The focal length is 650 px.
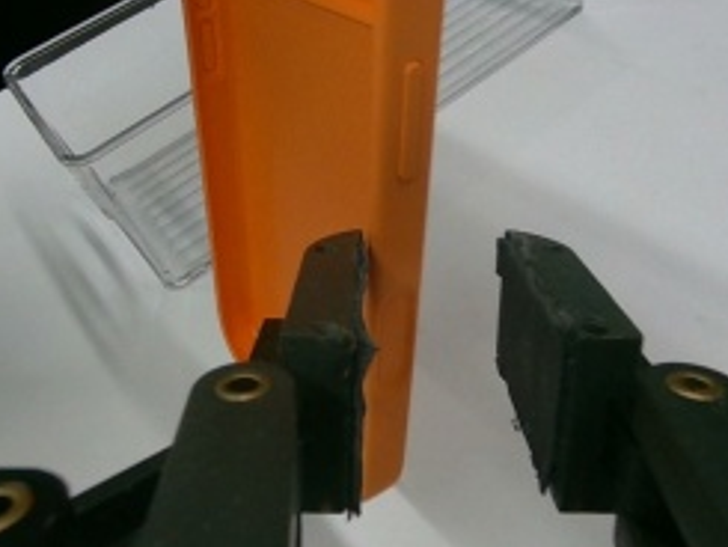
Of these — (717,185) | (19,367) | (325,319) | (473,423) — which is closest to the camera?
(325,319)

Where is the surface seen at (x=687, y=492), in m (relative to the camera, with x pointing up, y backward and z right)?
(-0.019, -0.058, 0.029)

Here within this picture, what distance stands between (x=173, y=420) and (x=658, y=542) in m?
0.189

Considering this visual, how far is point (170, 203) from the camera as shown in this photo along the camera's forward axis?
0.990 feet

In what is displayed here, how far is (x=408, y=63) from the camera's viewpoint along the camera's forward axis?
7.5 cm

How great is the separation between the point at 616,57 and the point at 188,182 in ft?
0.686

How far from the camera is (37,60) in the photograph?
276mm

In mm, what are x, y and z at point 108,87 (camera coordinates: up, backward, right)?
(111, -383, -152)

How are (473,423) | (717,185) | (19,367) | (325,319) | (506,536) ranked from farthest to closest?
(19,367) > (717,185) > (473,423) > (506,536) > (325,319)

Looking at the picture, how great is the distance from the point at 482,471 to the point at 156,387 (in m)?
0.121

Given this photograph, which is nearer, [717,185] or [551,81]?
[717,185]

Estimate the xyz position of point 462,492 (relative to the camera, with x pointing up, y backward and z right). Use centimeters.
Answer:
(-6.3, -18.8, 2.8)

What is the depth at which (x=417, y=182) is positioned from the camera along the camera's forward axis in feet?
0.284

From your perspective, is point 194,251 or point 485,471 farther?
point 194,251

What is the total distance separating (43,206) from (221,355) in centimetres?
15.2

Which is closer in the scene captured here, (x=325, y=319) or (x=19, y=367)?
(x=325, y=319)

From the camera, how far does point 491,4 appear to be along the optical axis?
1.127 ft

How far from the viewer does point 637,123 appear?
263mm

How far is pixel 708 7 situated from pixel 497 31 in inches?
3.94

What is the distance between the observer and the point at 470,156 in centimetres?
27.4

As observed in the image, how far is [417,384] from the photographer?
213 mm

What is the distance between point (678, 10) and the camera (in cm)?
30.3

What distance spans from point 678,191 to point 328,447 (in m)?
0.210
